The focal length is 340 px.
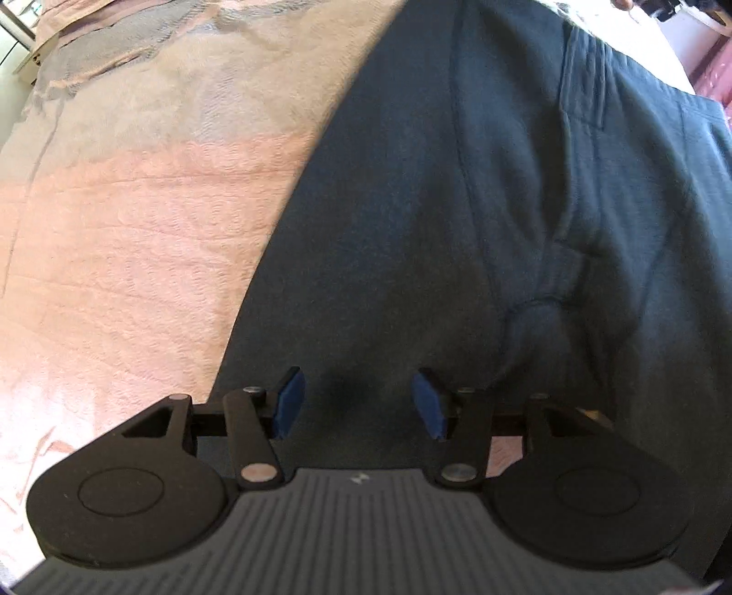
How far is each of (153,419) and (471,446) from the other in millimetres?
81

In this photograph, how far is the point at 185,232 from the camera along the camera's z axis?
0.243 meters

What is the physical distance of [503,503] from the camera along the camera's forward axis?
0.048 m

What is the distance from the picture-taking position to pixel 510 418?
3.34 inches

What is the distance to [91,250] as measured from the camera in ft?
0.917

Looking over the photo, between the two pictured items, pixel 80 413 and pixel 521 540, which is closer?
pixel 521 540

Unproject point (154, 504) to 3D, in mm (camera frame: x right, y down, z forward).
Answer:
(-36, 34, 44)

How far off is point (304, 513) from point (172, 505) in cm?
2.3

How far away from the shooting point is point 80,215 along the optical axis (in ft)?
0.974

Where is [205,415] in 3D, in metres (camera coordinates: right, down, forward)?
(-0.044, 0.030, 0.087)

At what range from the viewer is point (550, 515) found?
0.044 m

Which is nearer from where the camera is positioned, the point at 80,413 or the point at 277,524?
the point at 277,524

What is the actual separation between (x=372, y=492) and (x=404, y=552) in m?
0.015

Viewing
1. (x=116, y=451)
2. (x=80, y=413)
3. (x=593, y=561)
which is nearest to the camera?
(x=593, y=561)

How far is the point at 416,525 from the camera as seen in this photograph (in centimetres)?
4.6

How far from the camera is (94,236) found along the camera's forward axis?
282 millimetres

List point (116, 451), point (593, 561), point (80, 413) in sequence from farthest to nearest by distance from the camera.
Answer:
1. point (80, 413)
2. point (116, 451)
3. point (593, 561)

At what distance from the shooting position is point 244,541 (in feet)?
0.136

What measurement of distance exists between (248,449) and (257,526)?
0.024 meters

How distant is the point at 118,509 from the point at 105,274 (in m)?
0.314

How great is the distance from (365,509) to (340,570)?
0.014 m

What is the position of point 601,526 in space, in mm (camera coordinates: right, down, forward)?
(40, 36, 38)
